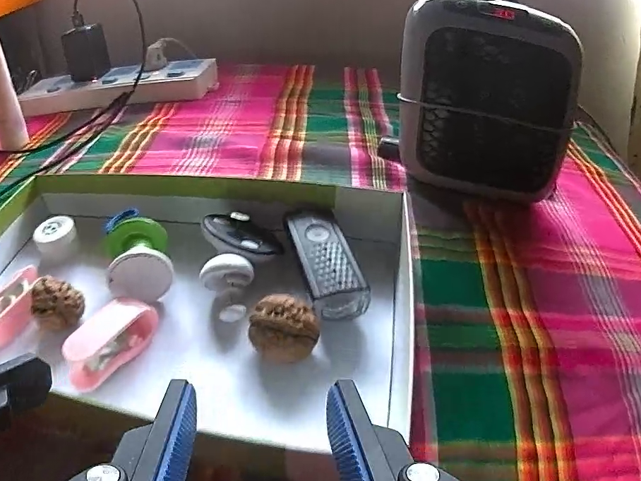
Suppose another picture is butted against this photo's left edge. Is the power strip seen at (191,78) nearer that shared border than the opposite edge?

Yes.

Is it true that the power strip is closer to the camera than the brown wrinkled walnut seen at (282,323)?

No.

Suppose the brown wrinkled walnut were placed in the power strip's spot. Would it appear smaller in the camera image than it does now?

Yes.

